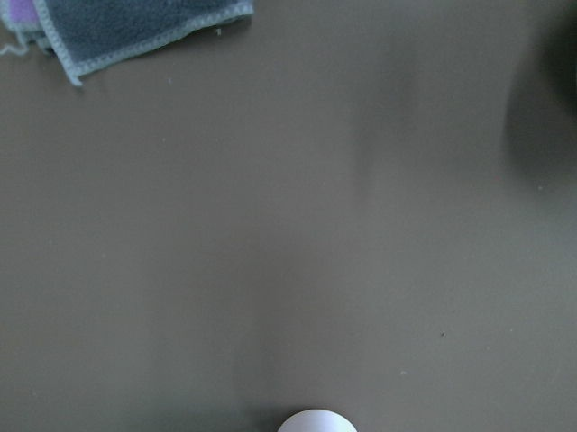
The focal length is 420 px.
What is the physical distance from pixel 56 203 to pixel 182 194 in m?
0.077

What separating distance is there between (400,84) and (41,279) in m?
0.246

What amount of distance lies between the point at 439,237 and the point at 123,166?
18.9 cm

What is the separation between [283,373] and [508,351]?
142 millimetres

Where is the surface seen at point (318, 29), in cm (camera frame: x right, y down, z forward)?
(1.5, -9.8, 21.9)

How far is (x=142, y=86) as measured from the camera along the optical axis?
0.231 metres

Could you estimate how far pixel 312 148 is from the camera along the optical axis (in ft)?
0.770

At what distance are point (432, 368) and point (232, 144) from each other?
0.187 meters

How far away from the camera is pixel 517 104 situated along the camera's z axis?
0.735 ft

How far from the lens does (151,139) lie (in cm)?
23.8

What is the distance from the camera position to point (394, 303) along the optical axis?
25.5cm

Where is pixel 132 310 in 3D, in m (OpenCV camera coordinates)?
(-0.100, 0.061, 0.265)

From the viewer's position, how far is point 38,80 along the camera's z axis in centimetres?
23.3

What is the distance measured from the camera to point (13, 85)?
0.234 meters

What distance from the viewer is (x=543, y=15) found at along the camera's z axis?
213 mm

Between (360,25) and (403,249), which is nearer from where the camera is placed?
(360,25)

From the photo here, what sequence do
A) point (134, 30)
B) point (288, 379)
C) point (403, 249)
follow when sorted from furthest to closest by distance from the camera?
point (288, 379) → point (403, 249) → point (134, 30)

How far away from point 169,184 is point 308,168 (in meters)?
0.082

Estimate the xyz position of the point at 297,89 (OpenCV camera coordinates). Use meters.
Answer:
(0.004, -0.068, 0.227)

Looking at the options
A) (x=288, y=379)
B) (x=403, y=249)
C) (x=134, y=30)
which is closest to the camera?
(x=134, y=30)

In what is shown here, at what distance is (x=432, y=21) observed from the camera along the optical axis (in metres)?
0.216

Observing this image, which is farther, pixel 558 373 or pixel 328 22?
pixel 558 373

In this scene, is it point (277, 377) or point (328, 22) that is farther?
point (277, 377)
